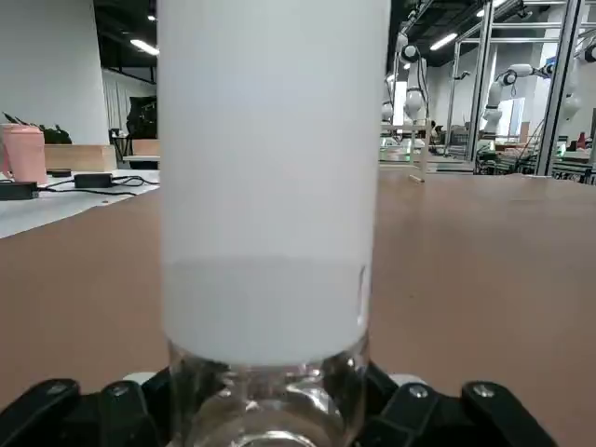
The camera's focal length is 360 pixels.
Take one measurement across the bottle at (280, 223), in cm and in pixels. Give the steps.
Real span: about 5.4 cm
Edge pixels: (162, 223), (372, 223)
Span in the image = 372 - 162 = 210 px
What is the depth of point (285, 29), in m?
0.07
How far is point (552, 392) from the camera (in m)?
0.19
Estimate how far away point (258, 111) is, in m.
0.08
